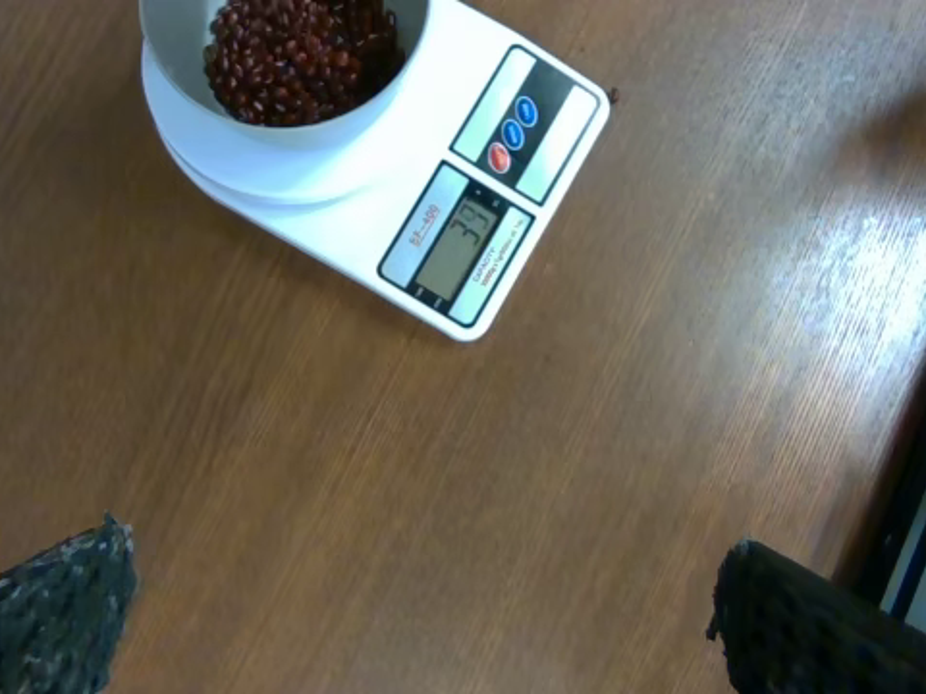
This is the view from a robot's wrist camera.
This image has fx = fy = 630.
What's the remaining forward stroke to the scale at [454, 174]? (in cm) Approx. 25.1 centimetres.
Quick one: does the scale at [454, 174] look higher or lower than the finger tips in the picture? Higher.
